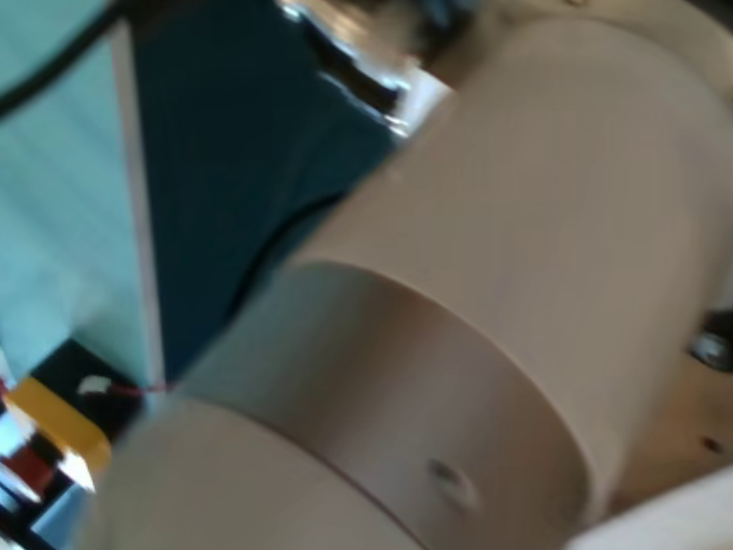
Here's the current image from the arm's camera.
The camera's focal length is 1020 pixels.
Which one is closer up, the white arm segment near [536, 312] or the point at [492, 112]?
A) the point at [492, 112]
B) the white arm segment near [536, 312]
B
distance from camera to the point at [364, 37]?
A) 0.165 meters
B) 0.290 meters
B
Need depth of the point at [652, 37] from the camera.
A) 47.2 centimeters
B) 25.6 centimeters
B
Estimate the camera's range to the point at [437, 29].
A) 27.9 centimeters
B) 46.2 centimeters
A
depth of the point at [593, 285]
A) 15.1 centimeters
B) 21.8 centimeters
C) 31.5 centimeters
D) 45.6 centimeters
B
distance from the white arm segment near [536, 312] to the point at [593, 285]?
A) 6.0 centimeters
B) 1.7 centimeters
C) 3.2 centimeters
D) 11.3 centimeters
B
